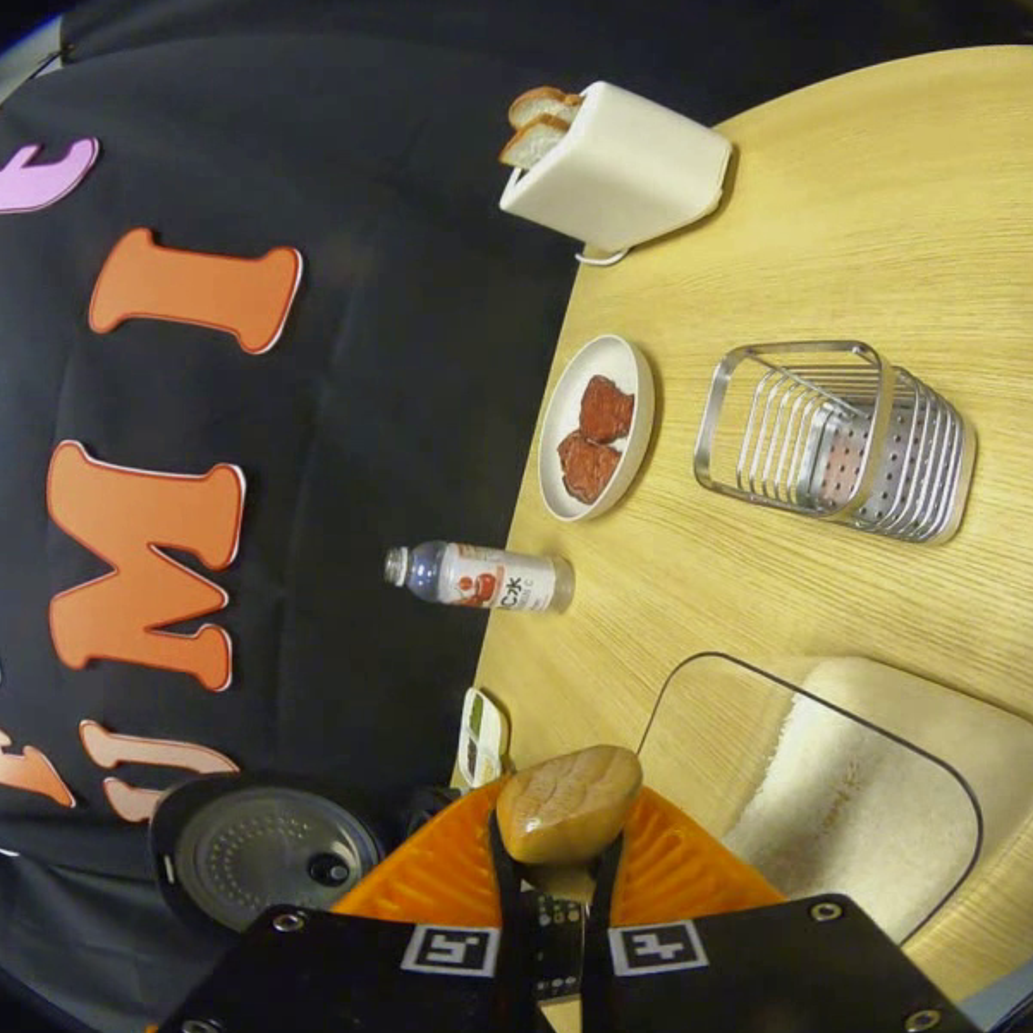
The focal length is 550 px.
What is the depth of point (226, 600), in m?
0.68
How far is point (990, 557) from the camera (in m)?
0.20
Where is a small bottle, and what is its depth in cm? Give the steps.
Position in the image: (463, 574)
Edge pixels: (386, 566), (572, 586)
Apparent span = sqrt((572 - 386)**2 + (586 - 566)**2) = 187 px
True span ~ 19.3 cm
Depth = focal length * true span / apparent span = 550 * 19.3 / 187 = 56.8 cm
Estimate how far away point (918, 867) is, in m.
0.17
